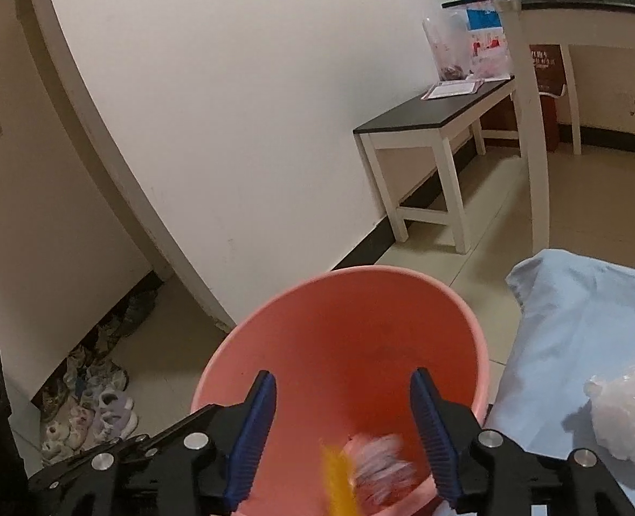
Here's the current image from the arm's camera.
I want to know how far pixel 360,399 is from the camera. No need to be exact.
375 millimetres
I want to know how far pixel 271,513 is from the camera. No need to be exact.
183 millimetres
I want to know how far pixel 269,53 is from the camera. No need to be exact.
781 millimetres
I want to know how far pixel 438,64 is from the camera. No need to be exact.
1295 millimetres
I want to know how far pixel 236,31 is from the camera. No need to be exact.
702 millimetres
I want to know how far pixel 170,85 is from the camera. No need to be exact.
639 millimetres
